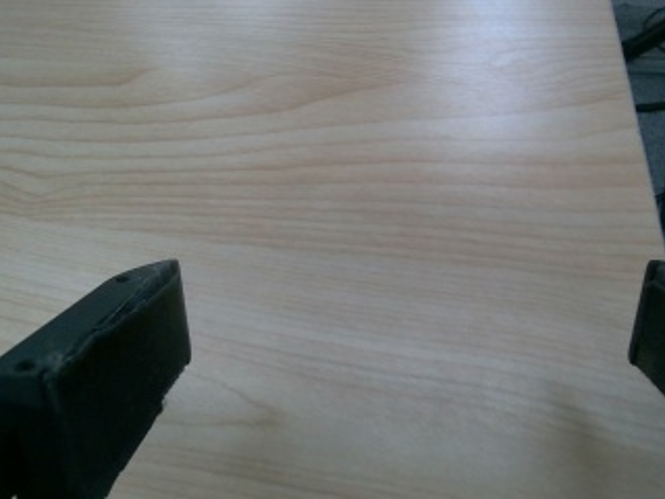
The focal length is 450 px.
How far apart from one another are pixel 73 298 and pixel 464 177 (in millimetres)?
128

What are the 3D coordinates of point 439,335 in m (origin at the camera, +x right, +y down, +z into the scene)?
(0.029, 0.023, 0.119)

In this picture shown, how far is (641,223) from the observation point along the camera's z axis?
0.13 meters

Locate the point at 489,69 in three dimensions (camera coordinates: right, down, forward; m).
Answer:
(0.064, -0.073, 0.178)

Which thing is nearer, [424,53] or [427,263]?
[427,263]

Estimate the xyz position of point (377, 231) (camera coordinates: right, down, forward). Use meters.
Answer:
(0.014, -0.006, 0.141)

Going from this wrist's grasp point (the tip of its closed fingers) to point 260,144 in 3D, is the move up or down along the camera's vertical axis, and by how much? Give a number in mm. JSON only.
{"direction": "up", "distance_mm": 47}

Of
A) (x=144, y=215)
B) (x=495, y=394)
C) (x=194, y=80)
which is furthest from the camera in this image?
(x=194, y=80)

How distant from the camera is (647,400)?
103 millimetres

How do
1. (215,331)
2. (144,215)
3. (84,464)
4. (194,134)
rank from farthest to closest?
(194,134), (144,215), (215,331), (84,464)

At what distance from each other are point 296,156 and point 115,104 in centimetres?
8.7

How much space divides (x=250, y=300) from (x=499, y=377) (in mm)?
72

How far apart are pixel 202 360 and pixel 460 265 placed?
3.04 inches

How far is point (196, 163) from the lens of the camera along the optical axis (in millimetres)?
169

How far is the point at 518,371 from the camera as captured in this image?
0.365ft

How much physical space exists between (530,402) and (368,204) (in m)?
0.08

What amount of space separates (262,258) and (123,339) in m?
0.07

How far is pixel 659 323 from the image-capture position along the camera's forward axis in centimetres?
7.5

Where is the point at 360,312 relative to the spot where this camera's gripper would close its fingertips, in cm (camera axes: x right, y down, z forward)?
(-1.0, 0.9, 1.5)

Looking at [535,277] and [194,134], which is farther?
[194,134]

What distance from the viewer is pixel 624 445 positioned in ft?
0.32

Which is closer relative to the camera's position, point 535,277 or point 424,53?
point 535,277

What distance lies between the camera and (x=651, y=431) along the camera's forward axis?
0.10m

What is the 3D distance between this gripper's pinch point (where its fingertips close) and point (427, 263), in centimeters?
2.4

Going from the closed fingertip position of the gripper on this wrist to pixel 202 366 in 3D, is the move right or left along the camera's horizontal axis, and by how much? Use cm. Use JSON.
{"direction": "left", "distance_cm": 5.3}

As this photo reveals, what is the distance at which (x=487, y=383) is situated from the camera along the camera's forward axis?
0.11 meters

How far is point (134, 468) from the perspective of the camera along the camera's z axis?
0.365 feet
